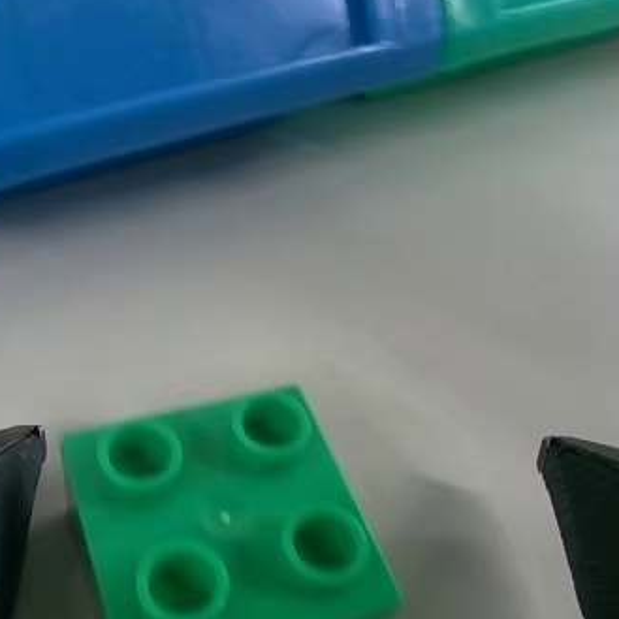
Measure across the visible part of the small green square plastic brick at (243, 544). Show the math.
True size ≈ 3.1 cm
Opposite edges: (96, 581), (361, 516)
Size in pixels = √((361 − 96)² + (581 − 516)²) = 273 px
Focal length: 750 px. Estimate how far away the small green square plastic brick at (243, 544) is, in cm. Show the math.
Distance from the camera = focal length × true size / size in pixels = 750 × 3.1 / 273 = 8.5 cm
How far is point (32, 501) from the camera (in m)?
0.096
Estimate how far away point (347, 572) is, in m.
0.081
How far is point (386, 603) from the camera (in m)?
0.081
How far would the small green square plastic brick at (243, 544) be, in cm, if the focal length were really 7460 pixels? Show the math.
Distance from the camera = focal length × true size / size in pixels = 7460 × 3.1 / 273 = 84.7 cm
